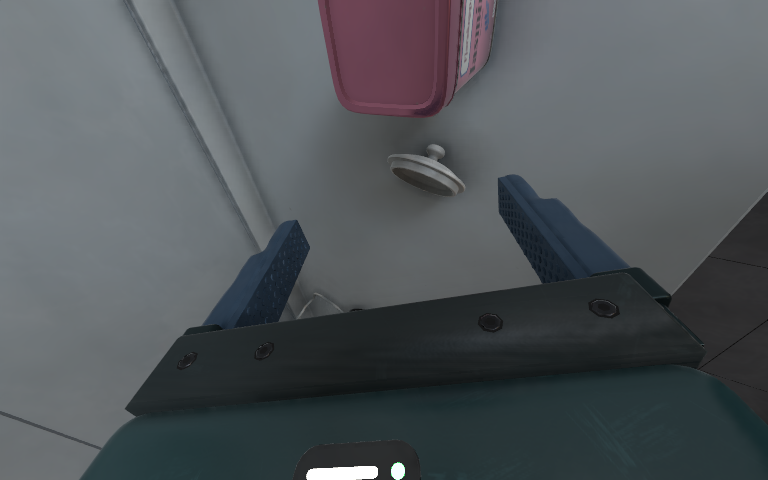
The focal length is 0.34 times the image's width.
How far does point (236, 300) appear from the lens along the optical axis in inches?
4.15

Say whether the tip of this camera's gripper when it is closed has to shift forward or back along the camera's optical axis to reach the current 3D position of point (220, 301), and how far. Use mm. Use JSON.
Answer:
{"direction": "back", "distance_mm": 44}

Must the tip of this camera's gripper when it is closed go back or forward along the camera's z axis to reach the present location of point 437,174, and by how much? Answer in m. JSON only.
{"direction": "forward", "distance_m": 0.109}

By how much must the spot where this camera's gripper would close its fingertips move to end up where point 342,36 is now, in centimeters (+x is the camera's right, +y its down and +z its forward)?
(-3.0, -10.4, 1.2)

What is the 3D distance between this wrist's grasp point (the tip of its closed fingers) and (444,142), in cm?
17.9

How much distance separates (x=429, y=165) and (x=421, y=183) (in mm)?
77

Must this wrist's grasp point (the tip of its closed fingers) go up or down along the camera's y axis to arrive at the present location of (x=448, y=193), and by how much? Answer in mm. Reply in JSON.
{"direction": "up", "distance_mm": 38}

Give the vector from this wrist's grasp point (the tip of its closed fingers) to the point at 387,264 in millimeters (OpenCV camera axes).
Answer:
(0, 54, 323)

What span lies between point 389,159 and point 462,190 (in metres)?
0.080

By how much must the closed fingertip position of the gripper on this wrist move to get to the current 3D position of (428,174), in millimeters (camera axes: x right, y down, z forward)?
(35, -47, 108)

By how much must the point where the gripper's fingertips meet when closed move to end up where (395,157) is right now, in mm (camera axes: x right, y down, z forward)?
(5, -66, 121)

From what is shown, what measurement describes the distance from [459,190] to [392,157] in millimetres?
77

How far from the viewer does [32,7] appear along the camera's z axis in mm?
267

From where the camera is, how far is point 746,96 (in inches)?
7.19

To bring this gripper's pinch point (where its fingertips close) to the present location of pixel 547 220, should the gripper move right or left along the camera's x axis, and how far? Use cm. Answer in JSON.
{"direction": "right", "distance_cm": 5.1}

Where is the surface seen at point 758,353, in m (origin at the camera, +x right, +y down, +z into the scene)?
(1.422, 0.431, 1.081)

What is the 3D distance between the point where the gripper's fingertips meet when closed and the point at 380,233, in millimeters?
283

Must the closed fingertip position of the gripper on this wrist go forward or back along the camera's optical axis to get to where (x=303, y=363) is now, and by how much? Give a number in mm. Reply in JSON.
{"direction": "back", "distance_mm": 92}

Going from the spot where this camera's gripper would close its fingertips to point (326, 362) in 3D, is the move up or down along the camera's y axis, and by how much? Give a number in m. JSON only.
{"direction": "down", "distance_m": 0.038}

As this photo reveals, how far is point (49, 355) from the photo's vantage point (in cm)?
33.6
